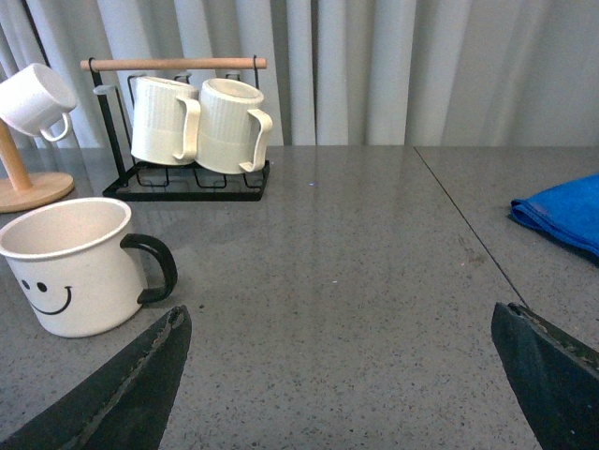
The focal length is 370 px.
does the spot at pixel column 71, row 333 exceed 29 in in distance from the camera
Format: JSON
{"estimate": false}

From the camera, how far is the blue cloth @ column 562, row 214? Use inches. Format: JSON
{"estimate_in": 17.2}

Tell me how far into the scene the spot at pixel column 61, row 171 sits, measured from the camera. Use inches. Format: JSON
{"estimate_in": 25.6}

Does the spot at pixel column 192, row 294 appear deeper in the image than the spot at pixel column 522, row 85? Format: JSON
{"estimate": false}

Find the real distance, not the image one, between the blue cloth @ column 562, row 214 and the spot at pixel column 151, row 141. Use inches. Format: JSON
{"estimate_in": 20.0}

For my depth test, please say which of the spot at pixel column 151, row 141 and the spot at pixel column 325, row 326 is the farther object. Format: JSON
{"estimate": "spot at pixel column 151, row 141"}

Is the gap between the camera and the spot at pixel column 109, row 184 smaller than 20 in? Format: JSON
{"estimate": false}

